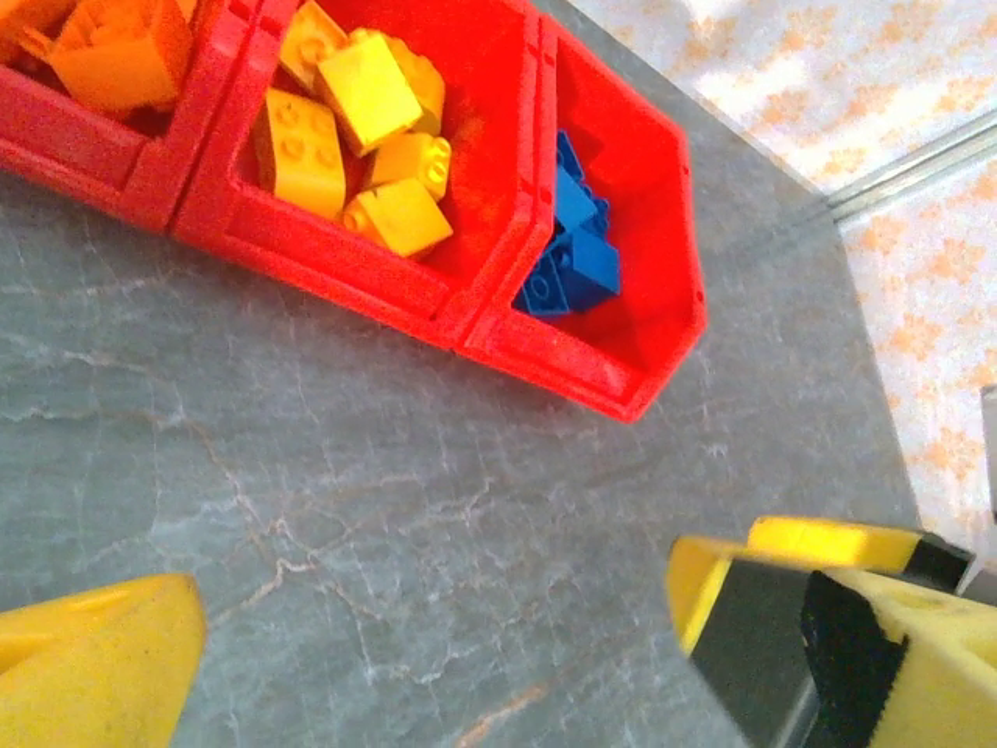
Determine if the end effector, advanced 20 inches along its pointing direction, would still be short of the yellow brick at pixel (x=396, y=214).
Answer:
No.
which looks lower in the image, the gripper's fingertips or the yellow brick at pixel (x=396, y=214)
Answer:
The gripper's fingertips.
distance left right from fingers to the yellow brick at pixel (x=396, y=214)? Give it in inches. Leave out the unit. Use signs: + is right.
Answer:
-1.8
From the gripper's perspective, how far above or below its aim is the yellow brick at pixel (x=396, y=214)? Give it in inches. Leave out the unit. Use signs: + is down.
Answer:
-0.7
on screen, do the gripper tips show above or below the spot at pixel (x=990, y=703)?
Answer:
Above.
